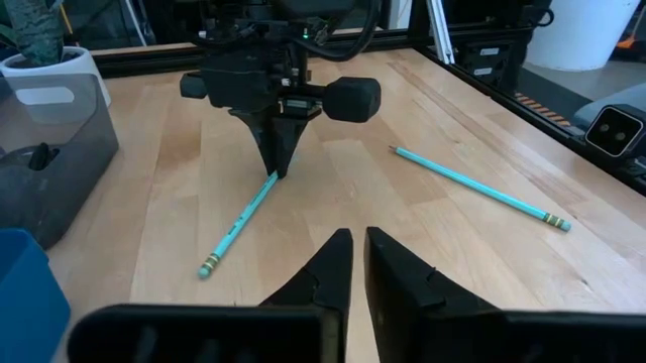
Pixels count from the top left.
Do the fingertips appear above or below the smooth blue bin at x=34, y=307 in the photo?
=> above
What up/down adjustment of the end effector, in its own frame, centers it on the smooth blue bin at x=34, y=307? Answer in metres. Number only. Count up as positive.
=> -0.076
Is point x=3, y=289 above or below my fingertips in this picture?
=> below
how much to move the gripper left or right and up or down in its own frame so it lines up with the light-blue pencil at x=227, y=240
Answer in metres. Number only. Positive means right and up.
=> -0.092, -0.081
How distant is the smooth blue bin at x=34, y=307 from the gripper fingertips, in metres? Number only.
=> 0.202
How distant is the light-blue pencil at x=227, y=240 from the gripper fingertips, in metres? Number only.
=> 0.188
